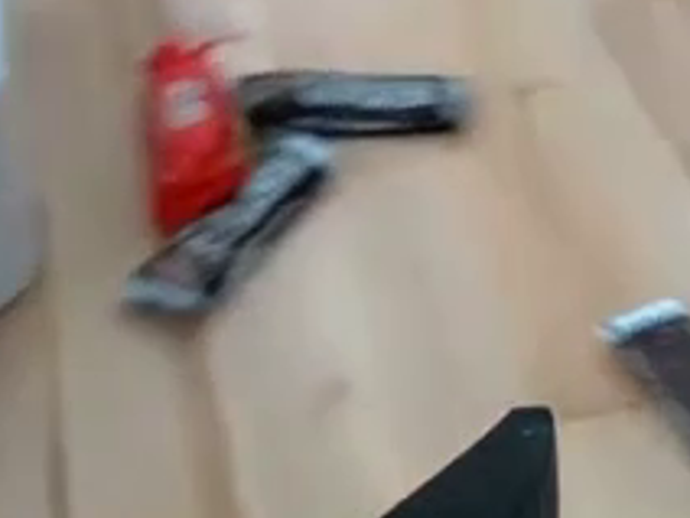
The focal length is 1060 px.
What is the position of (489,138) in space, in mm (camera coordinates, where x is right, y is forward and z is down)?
(55, 400, -46)

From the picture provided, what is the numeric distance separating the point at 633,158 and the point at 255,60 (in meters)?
0.156

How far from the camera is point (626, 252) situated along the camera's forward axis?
356mm

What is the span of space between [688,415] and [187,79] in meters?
0.211

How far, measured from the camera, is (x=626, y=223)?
0.365m

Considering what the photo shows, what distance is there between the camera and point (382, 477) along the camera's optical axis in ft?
1.008

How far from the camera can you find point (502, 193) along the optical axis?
0.380m

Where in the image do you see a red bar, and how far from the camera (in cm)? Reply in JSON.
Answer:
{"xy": [193, 128], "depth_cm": 38.0}

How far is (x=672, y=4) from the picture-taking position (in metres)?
0.453

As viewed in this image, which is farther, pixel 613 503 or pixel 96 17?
pixel 96 17

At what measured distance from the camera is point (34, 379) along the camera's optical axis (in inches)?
13.50

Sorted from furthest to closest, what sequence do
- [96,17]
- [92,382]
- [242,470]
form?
1. [96,17]
2. [92,382]
3. [242,470]

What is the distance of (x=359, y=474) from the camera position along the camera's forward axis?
30.9cm

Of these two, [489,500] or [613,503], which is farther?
[613,503]

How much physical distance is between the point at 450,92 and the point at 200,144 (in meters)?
0.094

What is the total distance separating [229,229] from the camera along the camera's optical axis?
0.364 m

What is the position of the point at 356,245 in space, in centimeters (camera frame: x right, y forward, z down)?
(0.5, 36.9, -0.4)

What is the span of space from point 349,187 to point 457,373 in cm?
9.1
